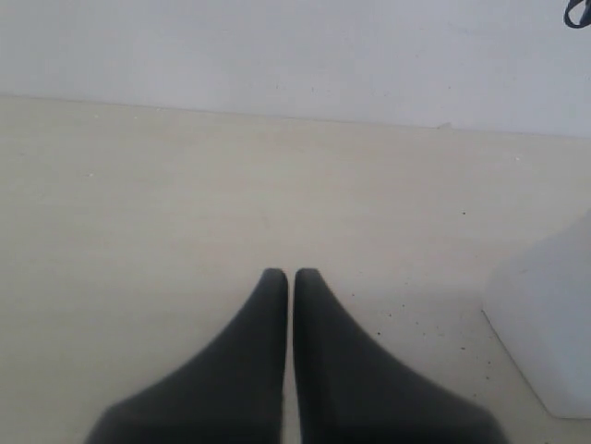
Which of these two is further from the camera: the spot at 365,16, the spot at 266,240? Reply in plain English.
The spot at 365,16 is the more distant one.
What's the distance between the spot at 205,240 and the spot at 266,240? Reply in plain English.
About 58 mm, straight-line.
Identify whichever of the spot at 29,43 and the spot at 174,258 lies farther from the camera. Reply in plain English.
The spot at 29,43 is deeper.
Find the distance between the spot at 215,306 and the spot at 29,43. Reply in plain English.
Looks like 451 mm.
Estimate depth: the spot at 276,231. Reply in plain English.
The depth is 454 mm.
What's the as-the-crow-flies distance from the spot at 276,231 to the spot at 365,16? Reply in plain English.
Best guess: 341 mm.
